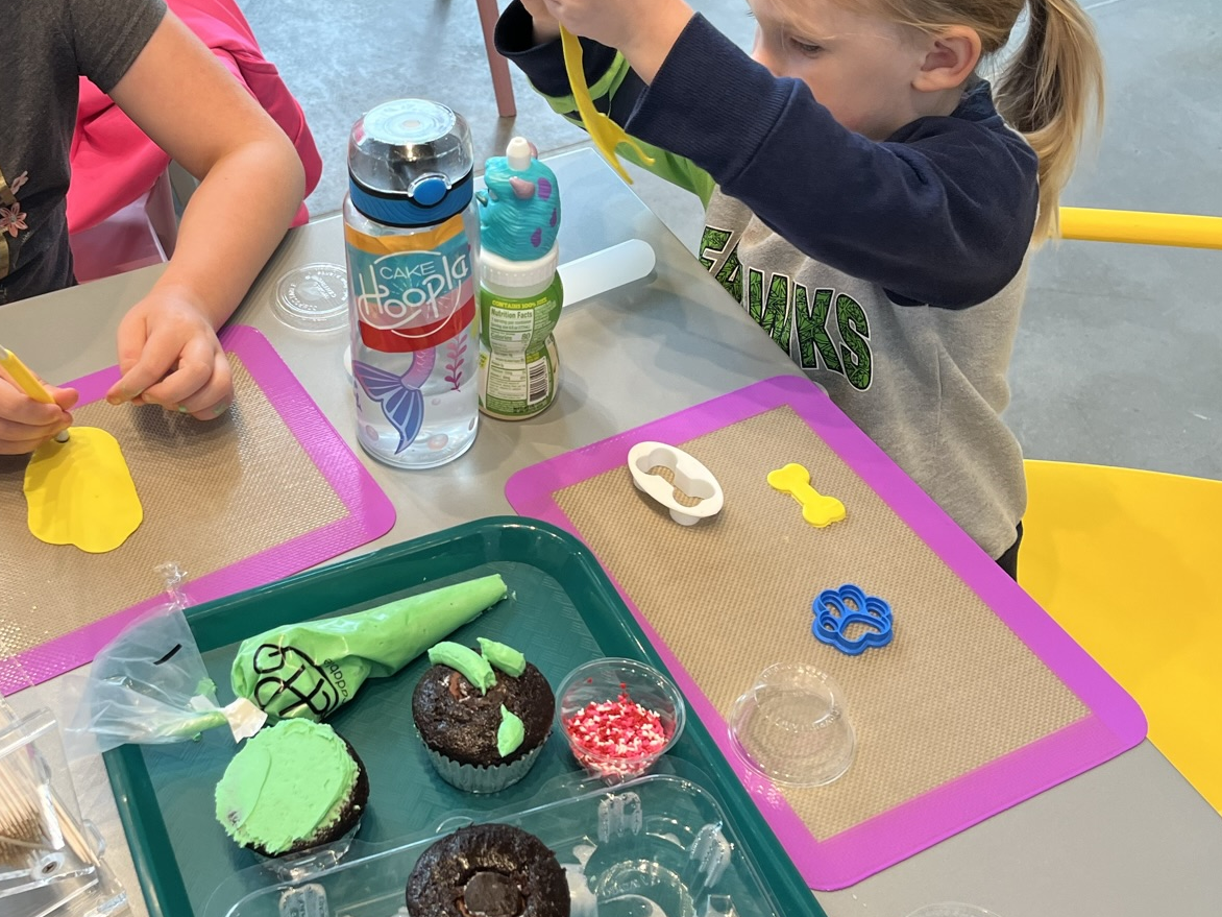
(1) How far back from the lens is the silicone baking mat at (756,603)? Measure in centimeters.
Solution: 112.1 centimeters
(2) How far back from the lens is the water bottle at (413,281)? Measure in centimeters.
Solution: 111.2 centimeters
(3) How far back from the lens is the spot at (121,35)? Measure in centimeters.
Solution: 141.7 centimeters
(4) How far back from the lens is the spot at (808,169)? Measure in centimeters.
Solution: 122.3 centimeters
(5) How far back from the lens is the spot at (573,797)? Measure in centimeters.
Solution: 103.4 centimeters
(6) How far back from the lens is the spot at (214,536)? Measure in centimeters.
Solution: 116.5 centimeters
(7) Length of the straight line joining the silicone baking mat at (756,603) and the water bottle at (413,281)? Measure in centimeters.
Solution: 24.0 centimeters
(8) Measure the straight-line distance from the spot at (214,536) to the spot at (121,35). Measure in centimeters.
Solution: 39.3 centimeters
